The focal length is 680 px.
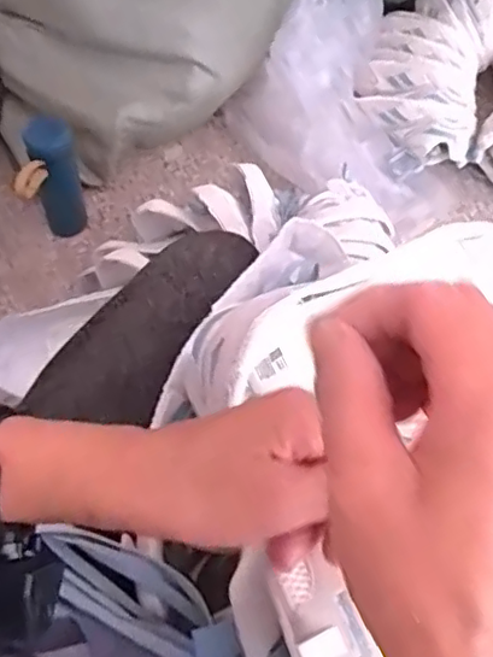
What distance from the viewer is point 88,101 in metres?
1.083

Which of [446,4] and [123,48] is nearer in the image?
[123,48]

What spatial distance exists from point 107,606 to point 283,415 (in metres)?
0.208

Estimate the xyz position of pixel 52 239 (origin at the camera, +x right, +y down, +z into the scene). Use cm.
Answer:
(-31.1, -14.4, 107.0)

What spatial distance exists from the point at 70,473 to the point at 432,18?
1.127 meters

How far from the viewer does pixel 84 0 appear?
0.949 metres

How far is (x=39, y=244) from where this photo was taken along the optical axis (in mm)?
1060

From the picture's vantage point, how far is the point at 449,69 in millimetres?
1110

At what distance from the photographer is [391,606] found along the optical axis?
0.187 meters

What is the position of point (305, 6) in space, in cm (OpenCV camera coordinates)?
(9.4, -50.7, 100.6)

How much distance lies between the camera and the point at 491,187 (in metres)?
1.149

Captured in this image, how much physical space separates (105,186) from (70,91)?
170 mm

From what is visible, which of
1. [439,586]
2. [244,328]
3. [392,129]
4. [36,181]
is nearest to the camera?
[439,586]

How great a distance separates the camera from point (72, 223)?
1.104 metres

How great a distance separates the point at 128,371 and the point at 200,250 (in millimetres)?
105

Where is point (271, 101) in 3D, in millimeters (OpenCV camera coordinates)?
(44, -395, 1137)

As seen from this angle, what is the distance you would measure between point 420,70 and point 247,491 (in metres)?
0.993

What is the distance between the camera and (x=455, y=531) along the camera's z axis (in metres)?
0.183

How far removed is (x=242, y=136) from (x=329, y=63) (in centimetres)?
19.9

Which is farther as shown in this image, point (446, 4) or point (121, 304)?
point (446, 4)

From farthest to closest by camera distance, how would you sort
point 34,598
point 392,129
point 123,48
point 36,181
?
point 392,129, point 123,48, point 36,181, point 34,598

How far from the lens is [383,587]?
18.8 centimetres
